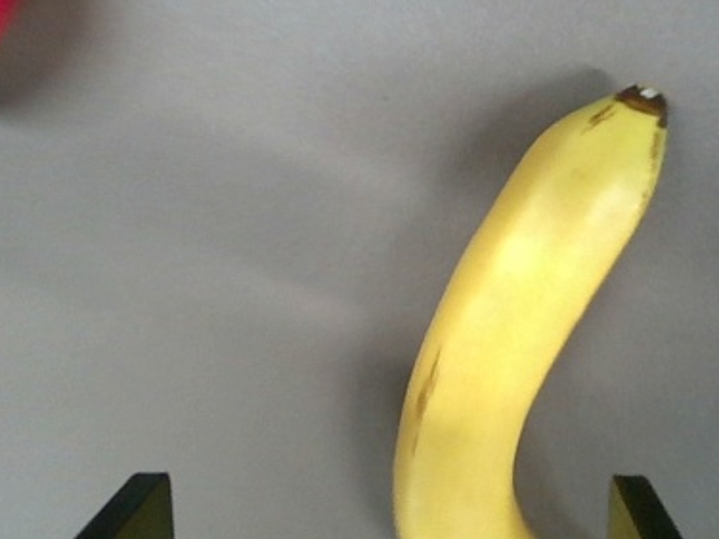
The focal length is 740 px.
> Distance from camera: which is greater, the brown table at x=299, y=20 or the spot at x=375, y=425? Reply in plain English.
That's the spot at x=375, y=425.
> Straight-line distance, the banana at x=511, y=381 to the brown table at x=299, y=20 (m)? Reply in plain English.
Best guess: 0.121 m.
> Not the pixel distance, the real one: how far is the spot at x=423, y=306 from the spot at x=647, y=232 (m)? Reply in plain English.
About 0.074 m, straight-line.
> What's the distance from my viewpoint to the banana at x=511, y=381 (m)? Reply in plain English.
Somewhere near 0.203 m.
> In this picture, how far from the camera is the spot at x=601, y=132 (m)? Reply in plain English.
Roughly 0.186 m.
